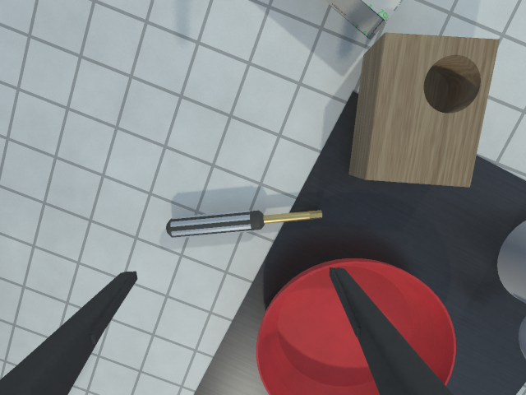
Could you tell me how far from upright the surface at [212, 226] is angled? 85 degrees
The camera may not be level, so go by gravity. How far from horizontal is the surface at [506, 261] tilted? 90 degrees
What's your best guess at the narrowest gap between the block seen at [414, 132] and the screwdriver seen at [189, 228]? 1.4 inches
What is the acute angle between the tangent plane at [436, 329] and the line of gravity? 26 degrees
